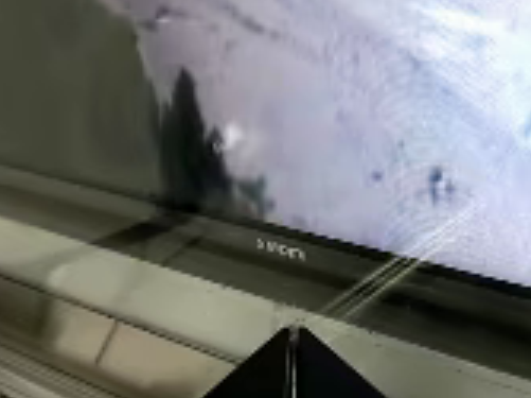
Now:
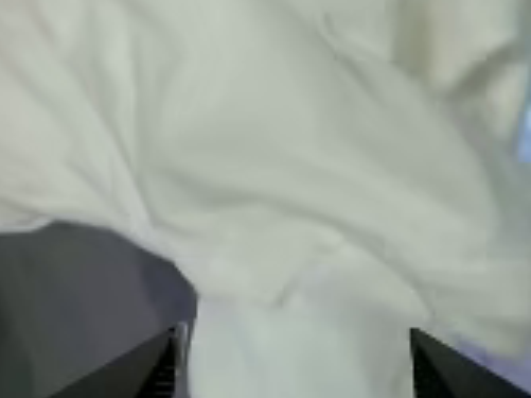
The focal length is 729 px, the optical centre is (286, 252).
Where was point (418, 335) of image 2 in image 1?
on the gripper
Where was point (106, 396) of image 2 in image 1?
on the gripper
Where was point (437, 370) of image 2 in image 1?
on the gripper
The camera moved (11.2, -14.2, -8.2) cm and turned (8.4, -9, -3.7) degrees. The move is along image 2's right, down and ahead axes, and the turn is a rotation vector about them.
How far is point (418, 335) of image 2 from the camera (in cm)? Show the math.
In image 1: it moves with the camera, so can't triangulate
Estimated depth ≈ 19.1 cm
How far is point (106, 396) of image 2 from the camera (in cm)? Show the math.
In image 1: it moves with the camera, so can't triangulate
Estimated depth ≈ 14.9 cm
